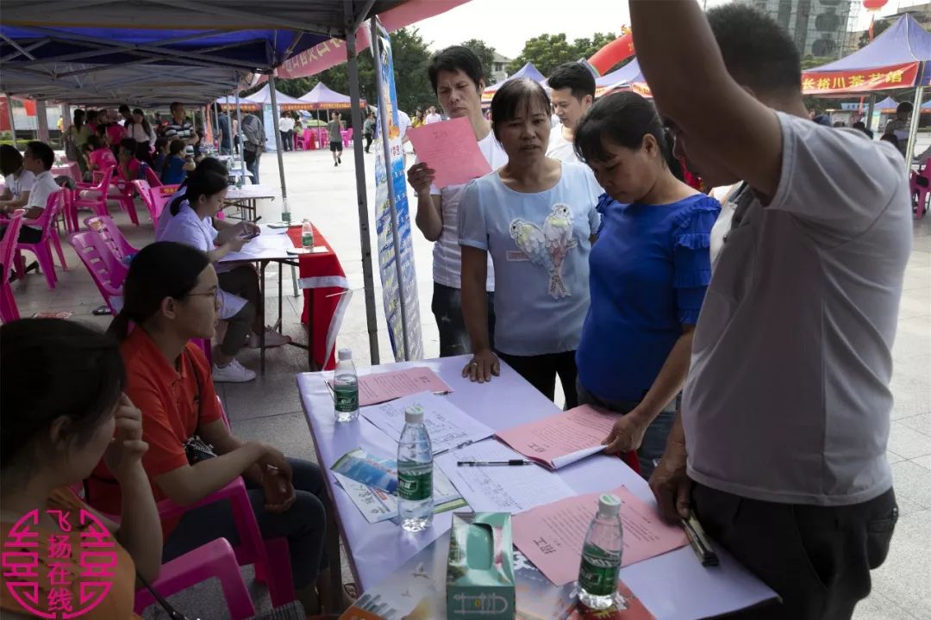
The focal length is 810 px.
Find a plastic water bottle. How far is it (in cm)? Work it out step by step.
Pixel: (415, 473)
Opposite edges: (414, 407), (415, 530)
Size in pixels = sqrt((415 - 414)**2 + (530 - 407)**2) = 123 px
True size ~ 21.1 cm
Depth = focal length * true size / size in pixels = 810 * 21.1 / 123 = 139.0 cm
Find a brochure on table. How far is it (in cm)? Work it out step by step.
Pixel: (384, 480)
Opposite edges: (334, 474), (465, 504)
Size in pixels = sqrt((465 - 334)**2 + (504 - 474)**2) = 134 px
True size ~ 25.3 cm
Depth = focal length * true size / size in pixels = 810 * 25.3 / 134 = 152.9 cm
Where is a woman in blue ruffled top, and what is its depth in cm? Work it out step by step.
Pixel: (640, 276)
Opposite edges: (637, 95), (645, 477)
Size in pixels = sqrt((645 - 637)**2 + (477 - 95)**2) = 382 px
True size ~ 78.4 cm
Depth = focal length * true size / size in pixels = 810 * 78.4 / 382 = 166.2 cm
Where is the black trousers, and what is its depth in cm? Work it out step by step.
Pixel: (547, 373)
Opposite edges: (498, 353), (574, 385)
Size in pixels = sqrt((574 - 498)**2 + (385 - 353)**2) = 82 px
True size ~ 21.6 cm
Depth = focal length * true size / size in pixels = 810 * 21.6 / 82 = 213.4 cm
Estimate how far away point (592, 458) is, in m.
1.59
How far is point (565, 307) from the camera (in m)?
2.04
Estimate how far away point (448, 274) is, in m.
2.53
